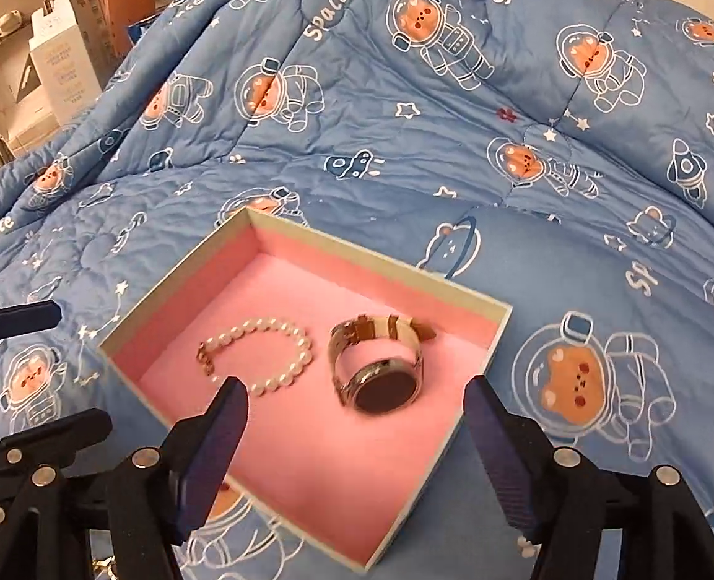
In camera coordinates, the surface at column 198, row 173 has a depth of 0.400 metres.
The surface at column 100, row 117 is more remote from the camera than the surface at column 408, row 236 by 0.102 metres.
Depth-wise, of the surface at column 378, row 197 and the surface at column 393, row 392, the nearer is the surface at column 393, row 392.
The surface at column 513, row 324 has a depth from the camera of 0.226 metres.
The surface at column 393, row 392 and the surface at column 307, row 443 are 0.057 metres apart.
